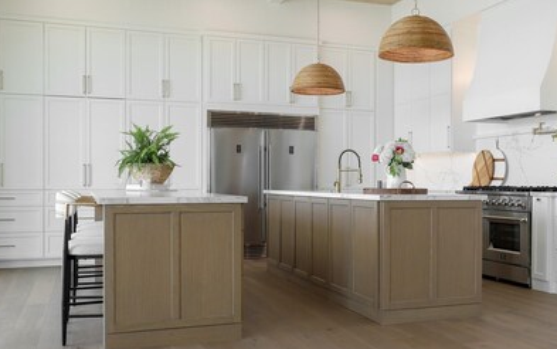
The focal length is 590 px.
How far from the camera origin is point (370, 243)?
382 centimetres

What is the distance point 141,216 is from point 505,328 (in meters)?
2.32

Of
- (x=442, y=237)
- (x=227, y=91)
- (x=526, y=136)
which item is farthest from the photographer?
(x=227, y=91)

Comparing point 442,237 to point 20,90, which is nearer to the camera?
point 442,237

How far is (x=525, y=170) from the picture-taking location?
5750 mm

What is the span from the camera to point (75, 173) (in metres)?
6.33

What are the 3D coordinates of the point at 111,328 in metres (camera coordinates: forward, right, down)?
(3.21, -0.90, 0.83)

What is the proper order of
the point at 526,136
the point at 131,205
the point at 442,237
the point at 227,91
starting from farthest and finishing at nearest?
the point at 227,91 → the point at 526,136 → the point at 442,237 → the point at 131,205

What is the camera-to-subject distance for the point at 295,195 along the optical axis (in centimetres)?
526

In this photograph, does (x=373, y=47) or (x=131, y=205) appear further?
(x=373, y=47)

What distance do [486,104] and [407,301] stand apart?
2.73 metres

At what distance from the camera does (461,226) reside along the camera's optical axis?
393cm

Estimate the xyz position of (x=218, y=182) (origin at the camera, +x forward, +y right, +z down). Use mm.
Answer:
(6810, -685, 90)

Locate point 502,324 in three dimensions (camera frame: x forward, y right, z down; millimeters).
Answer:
(3723, 1441, 961)

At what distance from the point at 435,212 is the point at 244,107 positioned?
3551mm

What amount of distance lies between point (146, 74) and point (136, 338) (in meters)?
3.96

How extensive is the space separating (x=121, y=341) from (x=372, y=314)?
1584mm

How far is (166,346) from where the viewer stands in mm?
3264

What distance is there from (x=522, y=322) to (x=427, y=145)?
133 inches

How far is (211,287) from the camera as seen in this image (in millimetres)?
3387

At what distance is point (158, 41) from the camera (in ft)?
21.8

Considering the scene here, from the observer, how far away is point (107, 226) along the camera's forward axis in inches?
125

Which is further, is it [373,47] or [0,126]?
[373,47]
